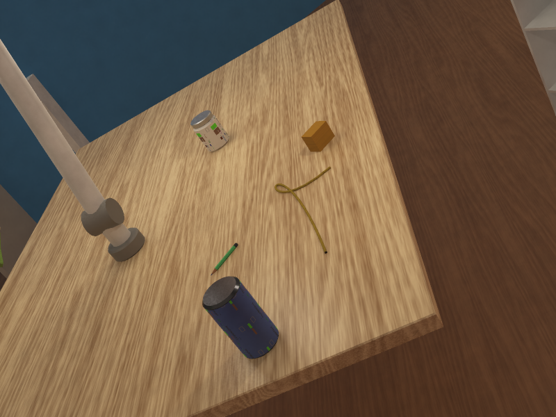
shallower of the can at pixel (240, 317) and the jar at pixel (210, 131): The can
the pencil at pixel (224, 258) z-depth: 1.28 m
measured depth of pixel (24, 79): 1.42 m
farther from viewpoint pixel (161, 371) vs pixel (342, 140): Pixel (342, 140)
camera depth of pixel (513, 155): 2.42 m
pixel (208, 400) vs pixel (51, 142) nearer camera: Pixel (208, 400)
camera depth of pixel (234, 339): 0.99 m
